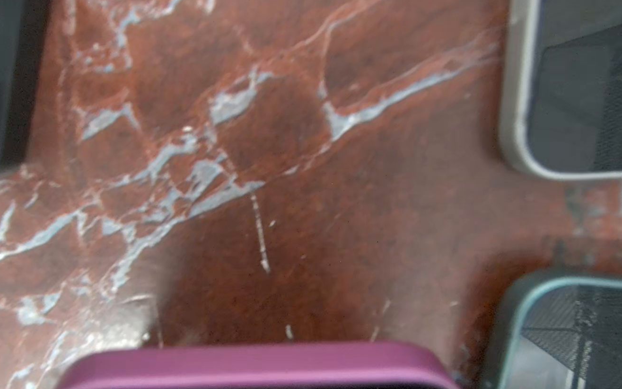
In camera coordinates, the spot at 157,228 has a depth of 8.3 cm.
The distance between the lens and the spot at 573,346 is 9.4 cm.
Relative to the camera, the spot at 577,125 sits at a depth of 8.9 cm.
The camera is separated from the spot at 158,209 by 8.2 cm.
Seen from the camera, the spot at 162,20 lies at a depth of 7.7 cm.
From the lens, the spot at 401,230 is about 9.2 cm away.
